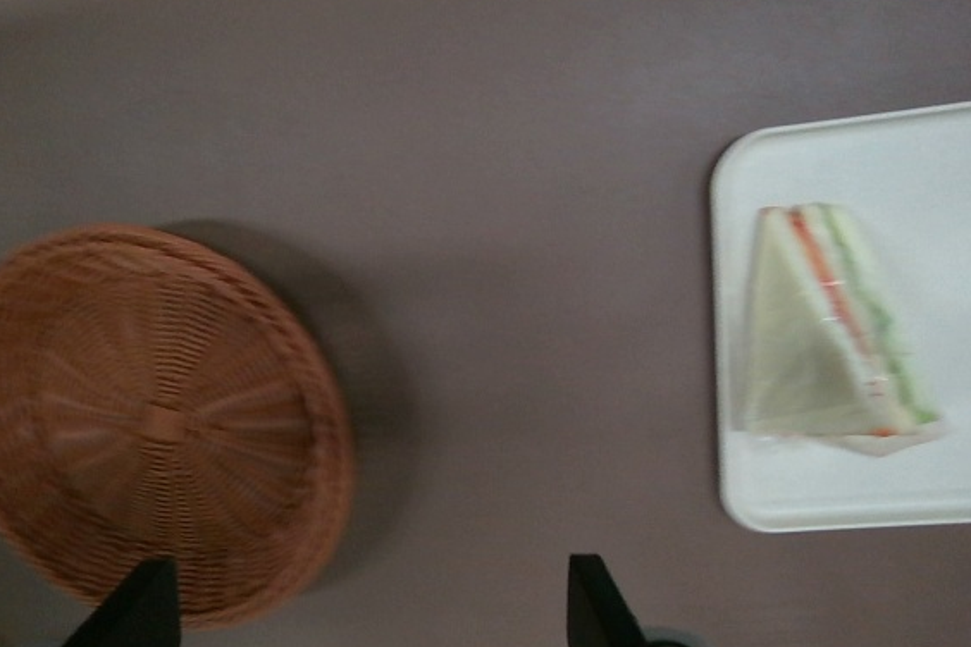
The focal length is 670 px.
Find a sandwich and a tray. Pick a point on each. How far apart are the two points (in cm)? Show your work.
Sandwich: at (828, 365), depth ≈ 42.7 cm
Tray: at (916, 172), depth ≈ 39.4 cm
Gap in the image plane ≈ 12.1 cm
Depth gap = 42.7 - 39.4 = 3.3 cm
Total distance = √(gap in the image plane² + depth gap²) = √(12.1² + 3.3²) = 12.5 cm
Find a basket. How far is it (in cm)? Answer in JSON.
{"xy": [143, 405], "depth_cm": 49.0}
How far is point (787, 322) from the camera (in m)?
0.424
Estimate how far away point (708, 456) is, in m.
0.458
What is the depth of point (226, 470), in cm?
49.4
